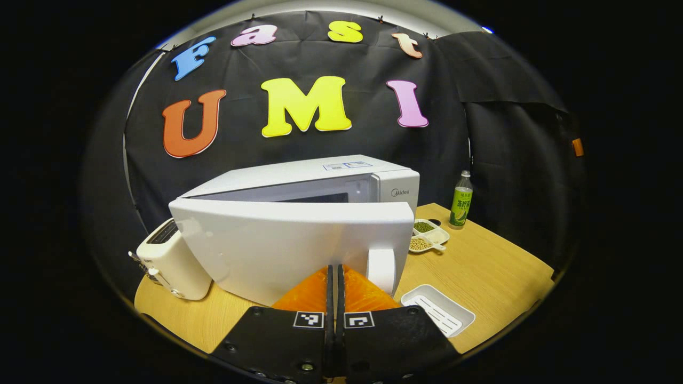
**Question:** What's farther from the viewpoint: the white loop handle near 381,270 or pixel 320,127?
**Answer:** pixel 320,127

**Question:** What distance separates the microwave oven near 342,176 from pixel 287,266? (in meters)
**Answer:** roughly 0.150 meters

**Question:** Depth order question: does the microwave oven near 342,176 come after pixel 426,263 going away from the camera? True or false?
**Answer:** false

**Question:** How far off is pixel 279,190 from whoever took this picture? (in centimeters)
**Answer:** roughly 21.8 centimeters

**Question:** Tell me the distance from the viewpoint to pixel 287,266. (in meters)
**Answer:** roughly 0.157 meters

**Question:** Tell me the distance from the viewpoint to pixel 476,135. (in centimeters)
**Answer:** roughly 60.1 centimeters

